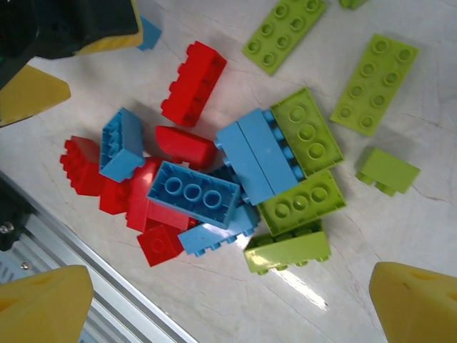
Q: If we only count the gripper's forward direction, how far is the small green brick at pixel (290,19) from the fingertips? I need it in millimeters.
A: 175 millimeters
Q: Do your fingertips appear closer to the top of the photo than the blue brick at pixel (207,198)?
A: No
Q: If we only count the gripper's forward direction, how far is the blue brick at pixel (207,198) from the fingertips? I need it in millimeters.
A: 110 millimeters
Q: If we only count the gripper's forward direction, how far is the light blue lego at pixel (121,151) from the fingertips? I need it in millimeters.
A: 128 millimeters
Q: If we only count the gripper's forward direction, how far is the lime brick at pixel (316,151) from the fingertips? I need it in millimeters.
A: 135 millimeters
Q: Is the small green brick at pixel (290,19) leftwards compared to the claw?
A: No
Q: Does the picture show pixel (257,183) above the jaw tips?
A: Yes
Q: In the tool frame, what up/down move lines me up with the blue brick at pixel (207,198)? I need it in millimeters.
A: 36 millimeters down
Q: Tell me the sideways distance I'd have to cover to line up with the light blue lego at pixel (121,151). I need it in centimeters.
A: 8.0 centimeters left
